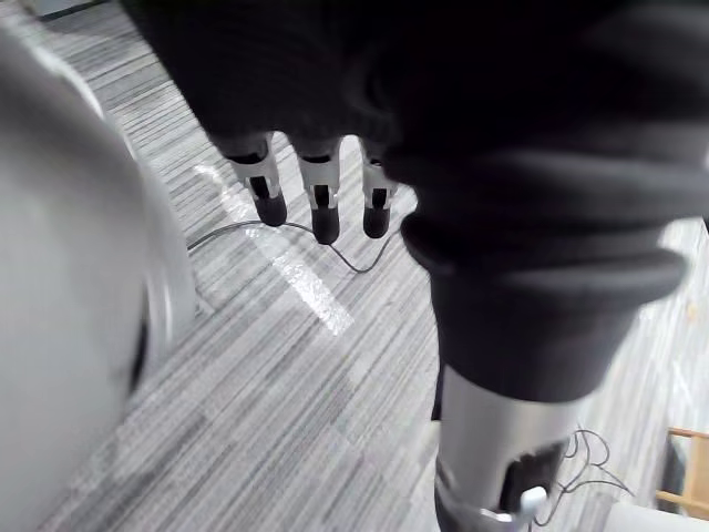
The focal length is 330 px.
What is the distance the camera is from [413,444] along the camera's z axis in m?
0.73

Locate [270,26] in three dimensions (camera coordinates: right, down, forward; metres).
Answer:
(-0.022, -0.060, 0.080)

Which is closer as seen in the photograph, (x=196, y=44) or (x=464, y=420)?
(x=196, y=44)

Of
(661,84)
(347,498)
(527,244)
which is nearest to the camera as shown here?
(661,84)

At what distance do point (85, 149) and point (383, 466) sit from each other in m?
0.70

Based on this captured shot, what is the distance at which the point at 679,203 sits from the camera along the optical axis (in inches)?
2.96

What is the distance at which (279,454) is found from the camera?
0.58 metres

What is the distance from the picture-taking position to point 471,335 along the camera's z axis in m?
0.11

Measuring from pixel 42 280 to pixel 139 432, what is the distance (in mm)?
450

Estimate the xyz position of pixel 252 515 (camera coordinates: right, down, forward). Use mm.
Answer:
(-182, 388, 551)

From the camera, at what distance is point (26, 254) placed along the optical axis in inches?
5.67

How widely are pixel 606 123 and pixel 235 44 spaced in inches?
3.53

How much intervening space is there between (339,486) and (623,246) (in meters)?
0.69

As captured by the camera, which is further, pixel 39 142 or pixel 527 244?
pixel 39 142

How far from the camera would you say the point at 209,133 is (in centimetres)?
13.2

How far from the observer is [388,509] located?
0.68 metres

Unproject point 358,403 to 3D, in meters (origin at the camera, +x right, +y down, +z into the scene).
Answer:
(-0.010, 0.254, 0.678)

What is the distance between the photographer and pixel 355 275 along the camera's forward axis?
73.4 cm

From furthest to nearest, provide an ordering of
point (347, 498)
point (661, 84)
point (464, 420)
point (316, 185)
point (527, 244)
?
point (347, 498) → point (316, 185) → point (464, 420) → point (527, 244) → point (661, 84)

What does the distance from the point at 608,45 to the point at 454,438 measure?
0.438ft

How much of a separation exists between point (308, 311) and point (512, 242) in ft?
1.99

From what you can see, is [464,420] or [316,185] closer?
[464,420]

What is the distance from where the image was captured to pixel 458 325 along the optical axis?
0.352 feet
